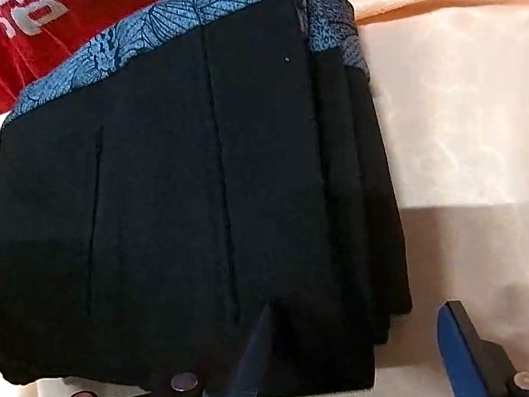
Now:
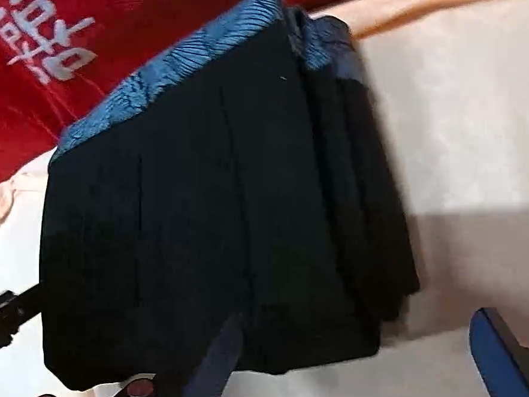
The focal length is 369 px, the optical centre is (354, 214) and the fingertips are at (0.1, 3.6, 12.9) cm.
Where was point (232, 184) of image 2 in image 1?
[216, 168]
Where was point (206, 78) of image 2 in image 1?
[191, 45]
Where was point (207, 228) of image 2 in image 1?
[182, 218]
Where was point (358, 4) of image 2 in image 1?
out of view
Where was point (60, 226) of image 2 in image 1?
[9, 197]
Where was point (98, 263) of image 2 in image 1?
[49, 247]
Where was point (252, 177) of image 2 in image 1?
[242, 163]
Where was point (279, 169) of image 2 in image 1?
[276, 157]
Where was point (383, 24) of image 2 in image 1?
[389, 12]
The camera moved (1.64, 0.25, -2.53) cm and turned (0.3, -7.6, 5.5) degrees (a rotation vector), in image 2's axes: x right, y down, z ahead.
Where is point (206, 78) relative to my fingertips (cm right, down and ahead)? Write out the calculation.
In image 1: (191, 45)
Lens distortion: too large to triangulate
Estimated depth ≈ 17.9 cm
Right of the camera ≈ -8.0 cm
Down from the camera ≈ -7.4 cm
Offset = (right, down, depth) - fingertips = (-8.0, -7.4, 17.9) - (0.1, 3.6, 12.9) = (-8.1, -11.0, 5.0) cm
Between the fingers? no
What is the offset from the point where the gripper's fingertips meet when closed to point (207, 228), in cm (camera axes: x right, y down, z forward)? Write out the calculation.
In image 1: (182, 218)
Lens distortion: too large to triangulate
Estimated depth ≈ 16.2 cm
Right of the camera ≈ -6.9 cm
Down from the camera ≈ 0.6 cm
Offset = (right, down, depth) - fingertips = (-6.9, 0.6, 16.2) - (0.1, 3.6, 12.9) = (-7.0, -3.0, 3.3) cm
Between the fingers? no
